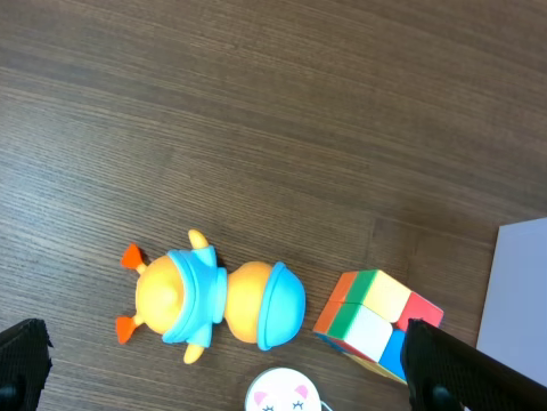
1. If someone who confuses left with right were asked to point at the object on the right here, which would they point at, the toy or the cube near (421, 309)?
the toy
2. If you subtract the horizontal image position of the toy from that of the cube near (421, 309), measured from the left edge, is the result positive?
yes
